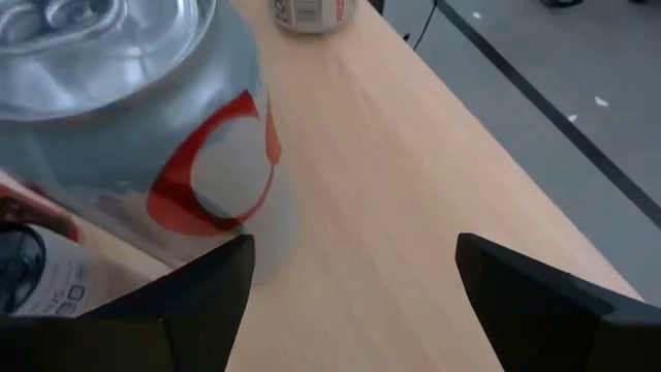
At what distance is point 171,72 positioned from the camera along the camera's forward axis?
74mm

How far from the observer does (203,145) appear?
0.084m

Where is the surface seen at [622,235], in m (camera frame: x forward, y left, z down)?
(1.170, -1.034, 0.168)

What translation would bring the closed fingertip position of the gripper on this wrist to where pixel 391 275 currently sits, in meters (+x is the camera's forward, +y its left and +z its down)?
(0.058, -0.021, 0.025)

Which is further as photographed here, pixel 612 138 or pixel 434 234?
pixel 612 138

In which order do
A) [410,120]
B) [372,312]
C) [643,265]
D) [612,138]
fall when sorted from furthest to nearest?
[612,138], [643,265], [410,120], [372,312]

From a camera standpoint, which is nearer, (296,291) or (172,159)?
(172,159)

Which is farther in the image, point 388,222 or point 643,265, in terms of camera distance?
point 643,265

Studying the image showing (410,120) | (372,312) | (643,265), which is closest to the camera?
(372,312)

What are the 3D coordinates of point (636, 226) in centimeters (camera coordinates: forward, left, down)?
(118.2, -109.6, 14.0)

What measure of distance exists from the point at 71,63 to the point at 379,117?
0.539 feet

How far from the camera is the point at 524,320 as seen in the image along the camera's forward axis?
0.251 feet

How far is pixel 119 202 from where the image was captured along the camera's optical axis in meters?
0.084

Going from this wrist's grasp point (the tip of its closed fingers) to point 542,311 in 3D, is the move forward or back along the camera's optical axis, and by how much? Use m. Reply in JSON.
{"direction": "back", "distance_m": 0.038}

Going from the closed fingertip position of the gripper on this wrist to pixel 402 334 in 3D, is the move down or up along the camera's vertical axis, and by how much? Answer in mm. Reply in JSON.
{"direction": "down", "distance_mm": 49}

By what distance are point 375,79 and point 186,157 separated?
0.169m

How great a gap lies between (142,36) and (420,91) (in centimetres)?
17.8

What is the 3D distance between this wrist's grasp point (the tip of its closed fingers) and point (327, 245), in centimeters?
6.7

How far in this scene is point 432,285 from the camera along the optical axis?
0.538ft

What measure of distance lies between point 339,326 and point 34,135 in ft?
0.435

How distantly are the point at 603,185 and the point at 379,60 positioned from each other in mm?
1440

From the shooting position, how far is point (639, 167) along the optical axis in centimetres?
128.9

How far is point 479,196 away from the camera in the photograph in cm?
18.4

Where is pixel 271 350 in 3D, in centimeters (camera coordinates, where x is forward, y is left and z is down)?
(15.3, 2.6, 7.4)

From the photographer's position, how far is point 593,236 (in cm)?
117.1

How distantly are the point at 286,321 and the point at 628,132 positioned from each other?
1.758 meters

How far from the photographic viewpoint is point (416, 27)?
1.681m
